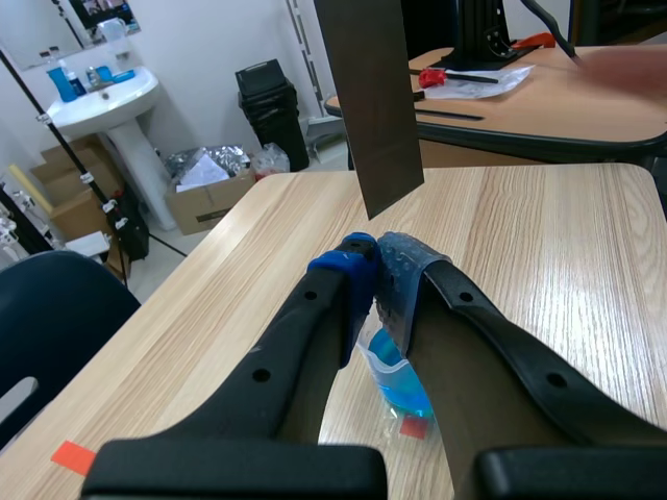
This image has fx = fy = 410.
Operator: How far is point x=242, y=167 from me, looking through this camera? No need to be exact.
Robot: 217 cm
Operator: Camera distance of point x=170, y=119? No need to be exact.
Robot: 236 cm
Operator: camera to point x=332, y=229 distance pls
No need to be exact.
Robot: 58 cm
